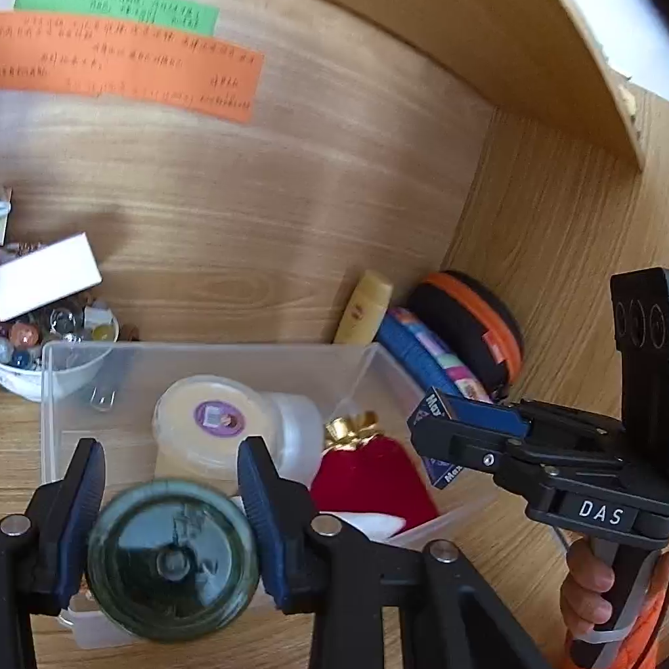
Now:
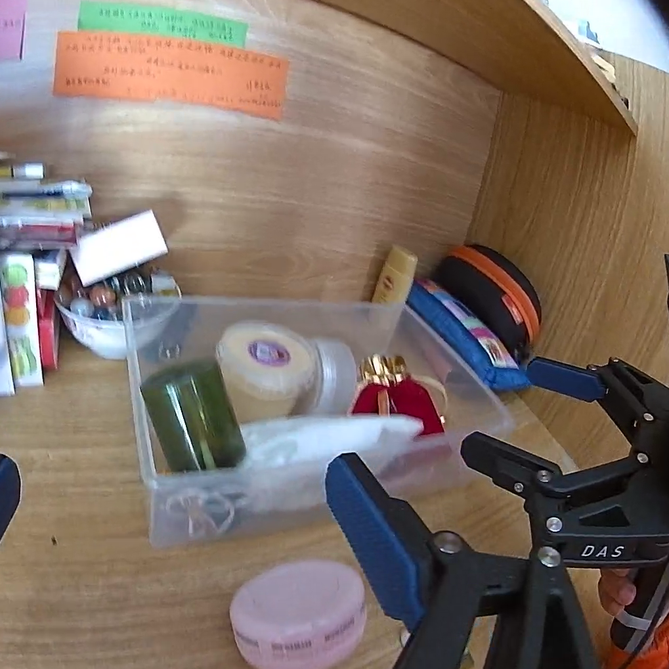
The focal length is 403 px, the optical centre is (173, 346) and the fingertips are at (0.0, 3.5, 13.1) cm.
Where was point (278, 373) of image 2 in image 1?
[228, 445]
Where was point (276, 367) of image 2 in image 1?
[226, 438]
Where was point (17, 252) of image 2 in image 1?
out of view
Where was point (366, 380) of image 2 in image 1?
[329, 448]
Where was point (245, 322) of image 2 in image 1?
[192, 379]
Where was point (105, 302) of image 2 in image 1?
[26, 343]
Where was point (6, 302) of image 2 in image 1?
out of view
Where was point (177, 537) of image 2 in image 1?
[105, 637]
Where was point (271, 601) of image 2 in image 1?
out of view
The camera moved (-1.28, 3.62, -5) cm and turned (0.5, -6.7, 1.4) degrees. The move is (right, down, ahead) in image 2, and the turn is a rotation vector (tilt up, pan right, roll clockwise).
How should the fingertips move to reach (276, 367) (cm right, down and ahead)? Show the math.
Same point in image 1: (226, 438)
Lens distortion: small
With the camera's turn undone = (226, 438) rotated by (-0.5, 6.7, -1.4) degrees = (277, 442)
Disparity in y = 442 − 367 = 75 px
Pixels from centre = 442 − 346 = 96 px
Depth = (focal length × move down − pixels from centre × move ahead) / disparity = (403 × 3.62 − 96 × (-5)) / 75 = (1458.86 − (-480)) / 75 = 1938.86 / 75 = 25.9 cm
Right of the camera = (x − centre x) × depth / focal length = (276 − 173) × 25.9 / 403 = 6.6 cm
Down from the camera = (y − centre y) × depth / focal length = (367 − 346) × 25.9 / 403 = 1.3 cm
Offset = (right, down, depth) − fingertips = (6.6, 1.3, 25.9) − (0.0, 3.5, 13.1) = (6.6, -2.2, 12.8) cm
If I closed now, would that point be between the fingertips? no
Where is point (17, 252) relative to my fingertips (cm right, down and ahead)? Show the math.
Same point in image 1: out of view, so can't triangulate
Estimated depth ≈ 25.1 cm
Right of the camera ≈ -10.5 cm
Down from the camera ≈ -6.3 cm
Offset = (right, down, depth) − fingertips = (-10.5, -6.3, 25.1) − (0.0, 3.5, 13.1) = (-10.5, -9.8, 12.0) cm
If I closed now, would that point be between the fingertips? no
